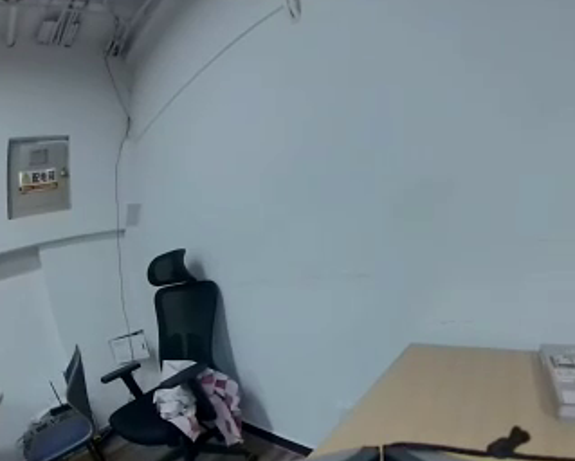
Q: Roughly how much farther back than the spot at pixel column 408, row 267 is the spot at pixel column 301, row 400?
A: ~34.7 cm
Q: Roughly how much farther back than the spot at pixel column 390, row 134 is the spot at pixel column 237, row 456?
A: ~42.4 cm
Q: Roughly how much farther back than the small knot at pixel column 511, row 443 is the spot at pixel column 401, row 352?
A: ~54.1 cm
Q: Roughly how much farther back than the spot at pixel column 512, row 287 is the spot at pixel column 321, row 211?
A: ~44.5 cm
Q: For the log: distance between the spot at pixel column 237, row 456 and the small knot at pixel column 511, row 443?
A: ~153.2 cm
